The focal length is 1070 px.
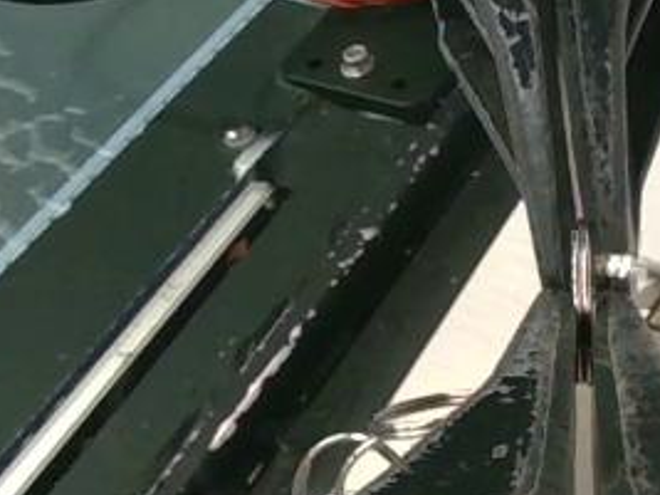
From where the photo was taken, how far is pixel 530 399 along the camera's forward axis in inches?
3.98

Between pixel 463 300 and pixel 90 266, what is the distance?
0.139 meters

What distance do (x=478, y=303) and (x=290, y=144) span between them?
0.111 metres

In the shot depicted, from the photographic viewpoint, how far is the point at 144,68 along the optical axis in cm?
47.8

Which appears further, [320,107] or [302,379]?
[320,107]

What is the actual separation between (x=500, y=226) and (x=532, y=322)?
0.836 ft

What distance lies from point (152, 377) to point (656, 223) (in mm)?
172

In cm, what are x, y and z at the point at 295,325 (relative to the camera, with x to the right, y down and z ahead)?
(-0.9, 2.5, 36.4)

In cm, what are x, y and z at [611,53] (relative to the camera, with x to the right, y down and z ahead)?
(4.0, -2.8, 14.9)

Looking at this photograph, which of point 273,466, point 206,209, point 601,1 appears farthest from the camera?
point 206,209

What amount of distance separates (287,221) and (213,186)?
0.125 feet

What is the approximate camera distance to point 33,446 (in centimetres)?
36.6

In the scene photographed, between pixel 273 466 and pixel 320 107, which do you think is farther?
pixel 320 107

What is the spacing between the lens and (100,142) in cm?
45.3

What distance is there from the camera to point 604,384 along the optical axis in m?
0.104

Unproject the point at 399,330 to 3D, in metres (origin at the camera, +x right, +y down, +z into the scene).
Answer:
(0.024, 0.028, 0.366)

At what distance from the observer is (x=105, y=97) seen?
18.57 inches

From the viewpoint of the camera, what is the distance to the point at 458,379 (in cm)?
33.5

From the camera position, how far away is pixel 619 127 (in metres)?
0.149

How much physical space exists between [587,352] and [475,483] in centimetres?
3.8

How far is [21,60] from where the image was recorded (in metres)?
0.504

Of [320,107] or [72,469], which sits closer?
[72,469]

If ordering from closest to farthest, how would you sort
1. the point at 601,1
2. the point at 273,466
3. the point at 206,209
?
the point at 601,1, the point at 273,466, the point at 206,209
